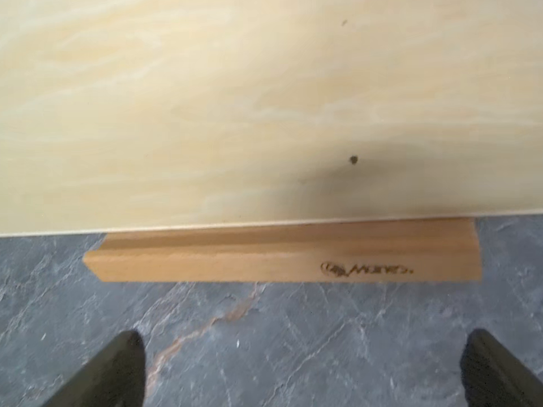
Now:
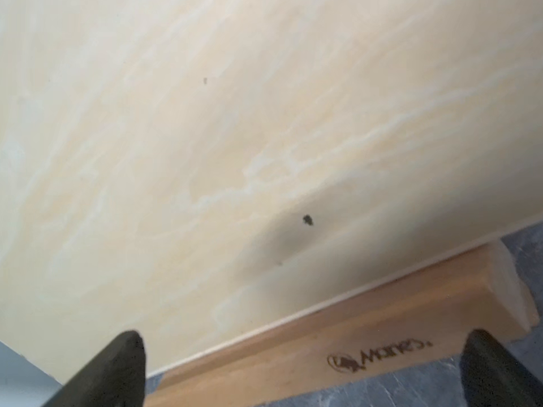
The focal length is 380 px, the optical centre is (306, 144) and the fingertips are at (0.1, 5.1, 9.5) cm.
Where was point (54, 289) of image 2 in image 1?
[10, 126]
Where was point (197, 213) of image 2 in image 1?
[251, 119]
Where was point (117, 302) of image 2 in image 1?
[95, 161]
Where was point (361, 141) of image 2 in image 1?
[440, 123]
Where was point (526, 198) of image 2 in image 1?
[516, 198]
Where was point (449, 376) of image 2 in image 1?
[377, 289]
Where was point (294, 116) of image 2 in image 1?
[402, 84]
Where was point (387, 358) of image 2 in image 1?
[372, 274]
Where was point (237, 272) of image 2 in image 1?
[255, 176]
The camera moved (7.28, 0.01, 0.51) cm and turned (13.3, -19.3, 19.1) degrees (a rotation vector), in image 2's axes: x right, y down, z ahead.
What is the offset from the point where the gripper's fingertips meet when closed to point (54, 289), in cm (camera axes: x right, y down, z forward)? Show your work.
Match in image 1: (10, 126)
Lens distortion: small
Without the rotation = (10, 126) rotated by (-13.3, 19.3, -19.1) degrees = (191, 276)
Shift in x = 191 - 54 = 137 px
Pixels from centre = 191 - 306 = -115 px
Depth = (focal length * move right - pixels from centre * move ahead) / shift = (380 * 7.28 - (-115) * 0.51) / 137 = (2766.4 - (-58.65)) / 137 = 2825.05 / 137 = 20.6 cm
Right of the camera: about -13.7 cm
Down from the camera: about 7.4 cm
From the fingertips = (right, down, depth) - fingertips = (-13.7, 7.4, 20.6) - (0.1, 5.1, 9.5) = (-13.8, 2.3, 11.1) cm
Would the fingertips close on that exact spot? no
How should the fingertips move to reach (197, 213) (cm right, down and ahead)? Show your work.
Match in image 1: (251, 119)
Lens distortion: small
Without the rotation = (251, 119) rotated by (-13.3, 19.3, -19.1) degrees = (388, 205)
Shift in x = 388 - 197 = 191 px
Pixels from centre = 388 - 306 = 82 px
Depth = (focal length * move right - pixels from centre * move ahead) / shift = (380 * 7.28 - 82 * 0.51) / 191 = (2766.4 - 41.82) / 191 = 2724.58 / 191 = 14.3 cm
Right of the camera: about -4.1 cm
Down from the camera: about 2.4 cm
From the fingertips = (right, down, depth) - fingertips = (-4.1, 2.4, 14.3) - (0.1, 5.1, 9.5) = (-4.2, -2.7, 4.8) cm
Would the fingertips close on that exact spot? no
